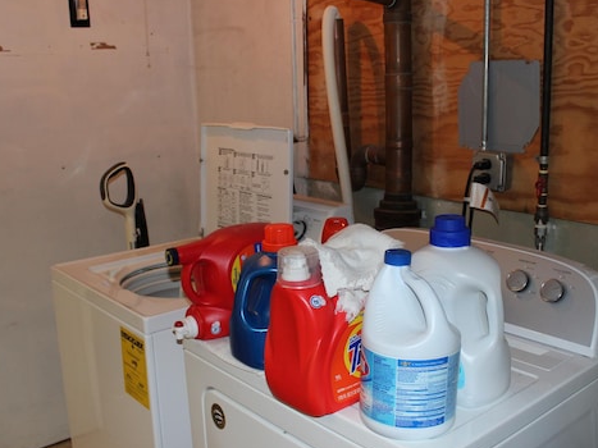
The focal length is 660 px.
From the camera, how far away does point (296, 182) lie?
8.35 ft

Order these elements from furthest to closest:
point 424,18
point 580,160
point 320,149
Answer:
point 320,149 → point 424,18 → point 580,160

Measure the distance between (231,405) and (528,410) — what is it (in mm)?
550

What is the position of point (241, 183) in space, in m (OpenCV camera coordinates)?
(-0.17, -0.12, 2.00)

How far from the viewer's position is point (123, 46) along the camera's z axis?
2725mm

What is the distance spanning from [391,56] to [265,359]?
114 centimetres

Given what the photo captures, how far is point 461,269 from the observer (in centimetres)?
104

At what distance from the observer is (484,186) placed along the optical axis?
1.75 metres

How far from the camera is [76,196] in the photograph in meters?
2.74

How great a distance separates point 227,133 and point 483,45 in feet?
2.64

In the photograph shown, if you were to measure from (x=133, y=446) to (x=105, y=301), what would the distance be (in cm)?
38

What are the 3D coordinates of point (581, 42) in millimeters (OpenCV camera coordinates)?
(686, -439, 1571)

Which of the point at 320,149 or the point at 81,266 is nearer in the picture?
the point at 81,266

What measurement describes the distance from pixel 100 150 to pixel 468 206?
1599mm

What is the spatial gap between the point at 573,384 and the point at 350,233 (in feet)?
1.56

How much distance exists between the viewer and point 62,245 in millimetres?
2739

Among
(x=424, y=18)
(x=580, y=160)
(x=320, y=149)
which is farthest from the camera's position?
(x=320, y=149)

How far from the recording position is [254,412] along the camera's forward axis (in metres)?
1.22

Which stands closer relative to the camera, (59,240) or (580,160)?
(580,160)

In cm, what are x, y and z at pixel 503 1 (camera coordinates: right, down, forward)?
(54, -59, 172)

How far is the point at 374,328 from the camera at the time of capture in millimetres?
964

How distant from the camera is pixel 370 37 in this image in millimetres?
2128
